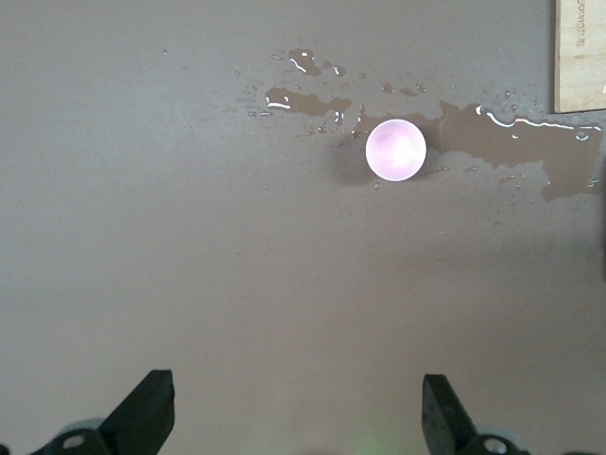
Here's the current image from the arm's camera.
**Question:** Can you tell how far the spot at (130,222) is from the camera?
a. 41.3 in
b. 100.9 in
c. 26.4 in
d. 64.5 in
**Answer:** c

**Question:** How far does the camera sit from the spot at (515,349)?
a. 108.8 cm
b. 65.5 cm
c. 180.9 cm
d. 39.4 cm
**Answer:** b

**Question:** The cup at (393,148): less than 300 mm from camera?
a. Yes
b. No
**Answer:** b

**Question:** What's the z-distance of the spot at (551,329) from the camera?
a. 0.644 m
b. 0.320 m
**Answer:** a

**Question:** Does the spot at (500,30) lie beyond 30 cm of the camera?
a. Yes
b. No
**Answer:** a

